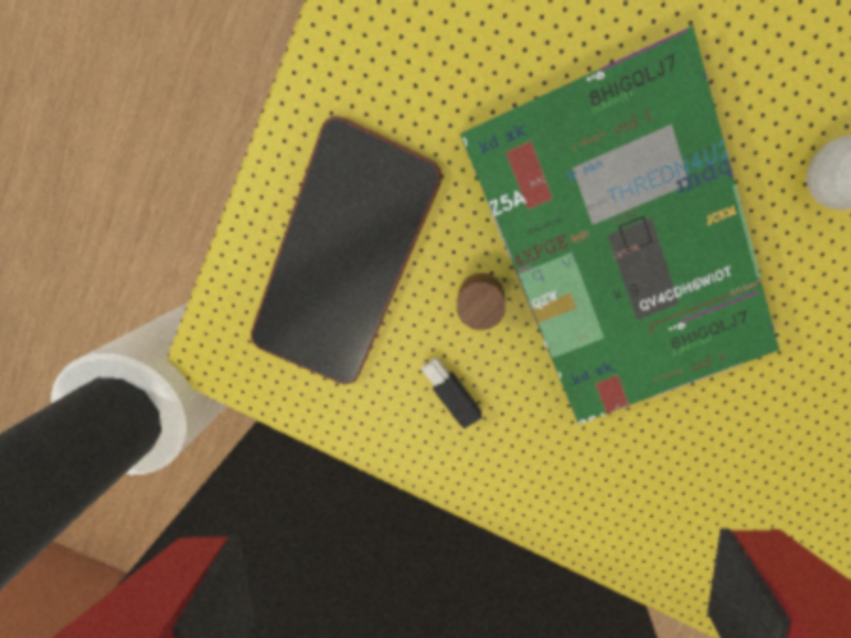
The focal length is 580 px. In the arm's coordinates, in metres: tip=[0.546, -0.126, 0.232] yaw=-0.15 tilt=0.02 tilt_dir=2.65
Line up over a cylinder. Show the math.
Cylinder: pixel (481, 302)
Where the gripper would land: (484, 246)
Gap right in the picture: about -0.002 m
Gap up in the picture: about -0.028 m
Picture right, in the arm's axes = (cos(yaw), sin(yaw)) = (cos(-0.15), sin(-0.15)) = (0.989, -0.149)
Picture up, in the arm's axes = (-sin(yaw), cos(yaw)) = (0.149, 0.989)
Move = gap right * picture right + gap up * picture up = -0.002 * (0.989, -0.149) + (-0.028) * (0.149, 0.989) = (-0.006, -0.027) m
Goal = tip + move = (0.546, -0.126) + (-0.006, -0.027) = (0.540, -0.153) m
Length of the move = sqrt((-0.006)^2 + (-0.027)^2) = 0.028 m
Lined up before moving (within 0.02 m)? 0.028 >= 0.02, so no
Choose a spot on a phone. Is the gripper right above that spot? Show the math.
Phone: pixel (343, 249)
Where the gripper would land: (484, 246)
Gap right in the picture: about -0.086 m
Gap up in the picture: about 0.001 m
Picture right, in the arm's axes = (cos(yaw), sin(yaw)) = (cos(-0.15), sin(-0.15)) = (0.989, -0.149)
Picture up, in the arm's axes = (-sin(yaw), cos(yaw)) = (0.149, 0.989)
Move = gap right * picture right + gap up * picture up = -0.086 * (0.989, -0.149) + 0.001 * (0.149, 0.989) = (-0.085, 0.014) m
Goal = tip + move = (0.546, -0.126) + (-0.085, 0.014) = (0.461, -0.112) m
Length of the move = sqrt((-0.085)^2 + 0.014^2) = 0.086 m
Lined up (within 0.02 m)? 0.086 >= 0.02, so no
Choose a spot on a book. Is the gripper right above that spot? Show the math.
Book: pixel (627, 228)
Where the gripper would land: (484, 246)
Gap right in the picture: about 0.084 m
Gap up in the picture: about 0.013 m
Picture right, in the arm's axes = (cos(yaw), sin(yaw)) = (cos(-0.15), sin(-0.15)) = (0.989, -0.149)
Picture up, in the arm's axes = (-sin(yaw), cos(yaw)) = (0.149, 0.989)
Move = gap right * picture right + gap up * picture up = 0.084 * (0.989, -0.149) + 0.013 * (0.149, 0.989) = (0.085, 0.000) m
Goal = tip + move = (0.546, -0.126) + (0.085, 0.000) = (0.631, -0.126) m
Length of the move = sqrt(0.085^2 + 0.000^2) = 0.085 m
Lined up (within 0.02 m)? 0.085 >= 0.02, so no
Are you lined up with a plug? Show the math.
Plug: pixel (452, 394)
Where the gripper would land: (484, 246)
Gap right in the picture: about -0.021 m
Gap up in the picture: about -0.094 m
Picture right, in the arm's axes = (cos(yaw), sin(yaw)) = (cos(-0.15), sin(-0.15)) = (0.989, -0.149)
Picture up, in the arm's axes = (-sin(yaw), cos(yaw)) = (0.149, 0.989)
Move = gap right * picture right + gap up * picture up = -0.021 * (0.989, -0.149) + (-0.094) * (0.149, 0.989) = (-0.035, -0.090) m
Goal = tip + move = (0.546, -0.126) + (-0.035, -0.090) = (0.511, -0.216) m
Length of the move = sqrt((-0.035)^2 + (-0.090)^2) = 0.097 m
Lined up (within 0.02 m)? 0.097 >= 0.02, so no
